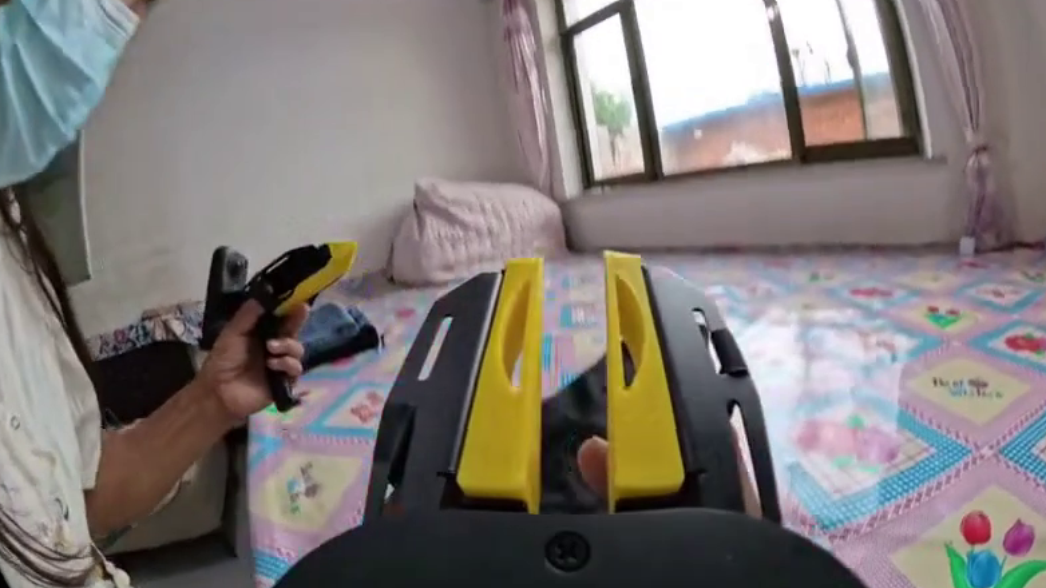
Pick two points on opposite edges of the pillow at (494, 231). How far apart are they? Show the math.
Real size: about 102.5 cm
Edge pixels: (396, 231), (563, 231)
Size in the image = 563 - 396 = 167 px
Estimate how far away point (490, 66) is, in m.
2.440
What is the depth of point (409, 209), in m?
2.246
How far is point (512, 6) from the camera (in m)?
2.097
